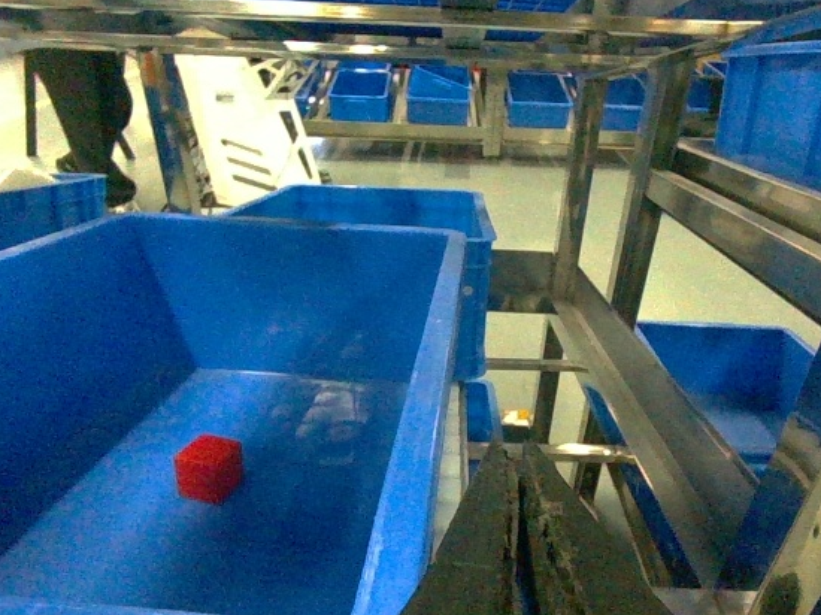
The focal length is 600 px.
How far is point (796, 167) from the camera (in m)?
0.78
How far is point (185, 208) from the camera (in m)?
1.00
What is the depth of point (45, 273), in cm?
48.9
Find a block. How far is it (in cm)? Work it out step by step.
Location: (208, 467)
Edge pixels: (175, 469), (242, 469)
Span in pixels = 242 - 175 = 67 px
True span ~ 4.9 cm
Depth = focal length * true span / span in pixels = 600 * 4.9 / 67 = 43.9 cm
